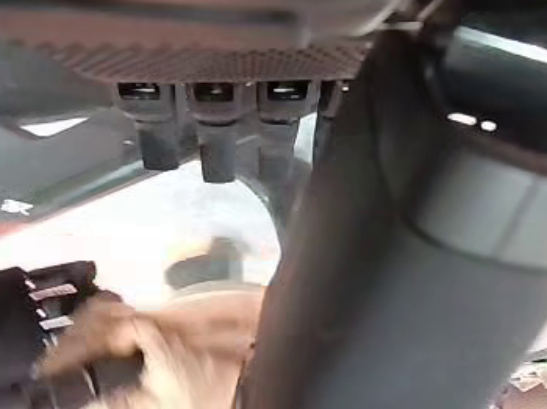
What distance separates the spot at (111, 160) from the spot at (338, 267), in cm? 42.8
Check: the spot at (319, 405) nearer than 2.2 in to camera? no
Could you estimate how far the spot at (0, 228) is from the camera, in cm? 51.5
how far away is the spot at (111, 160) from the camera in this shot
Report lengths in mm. 455
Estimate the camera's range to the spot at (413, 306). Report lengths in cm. 6.2
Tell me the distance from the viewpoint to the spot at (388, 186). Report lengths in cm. 5.8
